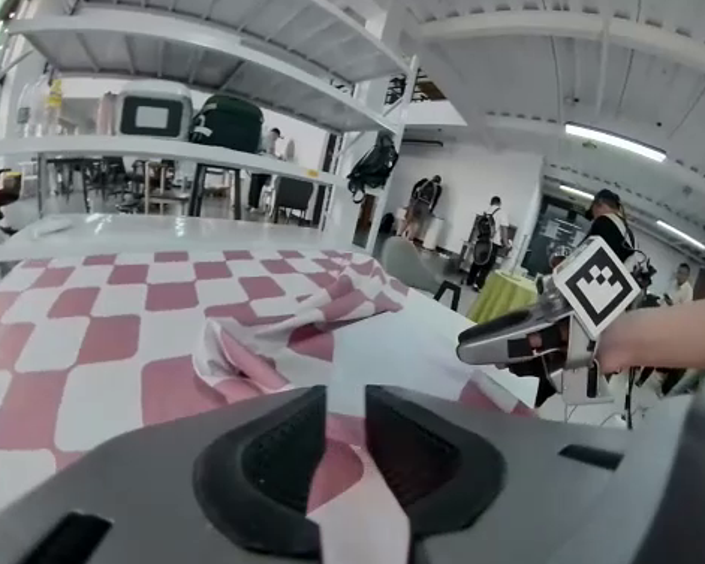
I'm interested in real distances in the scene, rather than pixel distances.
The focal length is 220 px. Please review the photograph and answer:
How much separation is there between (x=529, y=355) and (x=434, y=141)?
5227 mm

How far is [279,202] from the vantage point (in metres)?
2.27

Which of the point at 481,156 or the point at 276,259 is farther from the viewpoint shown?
the point at 481,156

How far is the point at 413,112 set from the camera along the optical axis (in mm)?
3597

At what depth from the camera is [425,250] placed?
14.776ft

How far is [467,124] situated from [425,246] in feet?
8.12

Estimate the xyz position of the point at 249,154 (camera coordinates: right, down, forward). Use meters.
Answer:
(-0.419, -0.519, 0.790)

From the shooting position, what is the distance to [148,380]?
5.73 inches

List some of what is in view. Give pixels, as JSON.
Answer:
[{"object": "white shelving rack", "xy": [163, 59]}]

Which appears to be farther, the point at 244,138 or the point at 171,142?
the point at 244,138

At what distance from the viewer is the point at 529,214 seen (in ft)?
11.38

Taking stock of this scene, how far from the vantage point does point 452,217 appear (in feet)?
14.47

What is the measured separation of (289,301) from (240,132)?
90.0 cm

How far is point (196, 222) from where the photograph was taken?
3.682 feet

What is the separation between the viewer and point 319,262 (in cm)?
55.6

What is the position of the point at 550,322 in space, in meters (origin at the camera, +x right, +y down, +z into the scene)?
(0.195, 0.041, 0.182)

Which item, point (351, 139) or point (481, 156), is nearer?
point (351, 139)

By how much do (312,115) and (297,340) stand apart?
1.62 m
